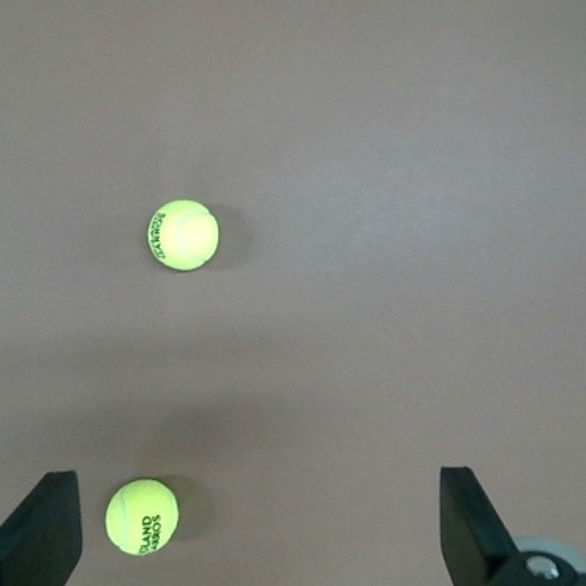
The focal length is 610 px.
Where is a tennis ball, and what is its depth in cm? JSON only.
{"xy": [141, 518], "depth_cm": 56.0}
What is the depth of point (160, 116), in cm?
62.3
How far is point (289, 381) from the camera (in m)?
0.624
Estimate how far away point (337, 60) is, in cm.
62.5
